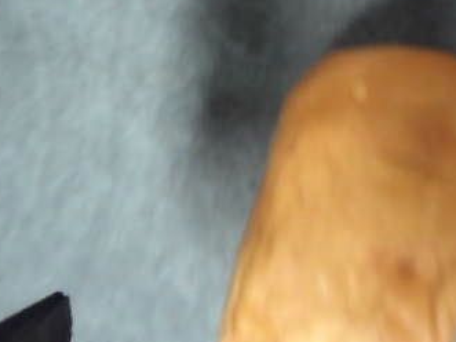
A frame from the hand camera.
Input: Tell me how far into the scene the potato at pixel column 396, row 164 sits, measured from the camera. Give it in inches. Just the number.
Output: 4.0
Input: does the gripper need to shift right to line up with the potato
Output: Yes.
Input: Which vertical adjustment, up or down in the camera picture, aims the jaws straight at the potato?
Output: up
